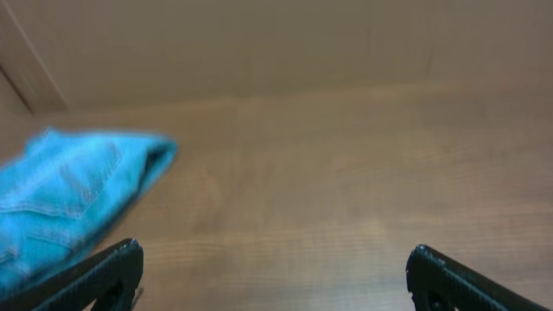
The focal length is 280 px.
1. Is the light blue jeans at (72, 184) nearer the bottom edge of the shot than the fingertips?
no
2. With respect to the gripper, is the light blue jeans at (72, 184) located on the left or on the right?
left
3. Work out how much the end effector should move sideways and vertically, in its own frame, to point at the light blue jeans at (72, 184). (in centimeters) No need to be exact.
25cm left / 11cm down
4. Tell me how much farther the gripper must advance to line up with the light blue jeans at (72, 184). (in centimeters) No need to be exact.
21cm
